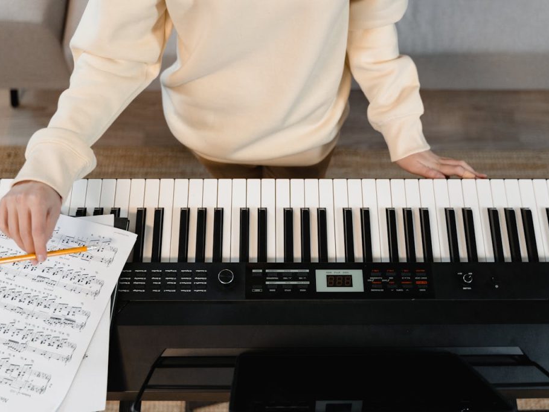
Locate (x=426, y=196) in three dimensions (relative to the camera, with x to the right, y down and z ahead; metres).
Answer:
(0.33, -0.02, 1.03)

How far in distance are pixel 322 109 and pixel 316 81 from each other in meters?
0.10

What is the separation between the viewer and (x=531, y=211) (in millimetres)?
1020

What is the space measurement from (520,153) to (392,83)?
3.84 ft

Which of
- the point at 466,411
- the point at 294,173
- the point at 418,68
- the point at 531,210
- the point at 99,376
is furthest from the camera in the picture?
the point at 418,68

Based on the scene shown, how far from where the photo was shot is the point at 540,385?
87 centimetres

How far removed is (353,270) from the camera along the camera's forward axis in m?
0.93

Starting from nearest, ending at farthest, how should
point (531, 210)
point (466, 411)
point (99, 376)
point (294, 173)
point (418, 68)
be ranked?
point (466, 411)
point (99, 376)
point (531, 210)
point (294, 173)
point (418, 68)

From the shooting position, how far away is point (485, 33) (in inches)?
66.5

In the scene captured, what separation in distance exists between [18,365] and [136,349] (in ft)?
0.64

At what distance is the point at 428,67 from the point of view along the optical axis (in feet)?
5.75

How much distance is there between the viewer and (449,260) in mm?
989

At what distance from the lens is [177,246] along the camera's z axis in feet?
3.18

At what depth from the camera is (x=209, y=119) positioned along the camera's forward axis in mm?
1100

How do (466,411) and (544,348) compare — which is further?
(544,348)

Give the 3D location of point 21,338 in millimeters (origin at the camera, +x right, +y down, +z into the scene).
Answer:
(-445, 233, 833)

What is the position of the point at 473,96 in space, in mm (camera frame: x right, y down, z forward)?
(858, -471, 2046)

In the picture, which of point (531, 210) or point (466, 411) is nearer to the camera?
point (466, 411)

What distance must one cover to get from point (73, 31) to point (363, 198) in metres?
1.26

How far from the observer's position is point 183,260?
96cm

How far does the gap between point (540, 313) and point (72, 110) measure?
0.96 meters

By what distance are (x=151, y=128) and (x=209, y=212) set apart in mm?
1102
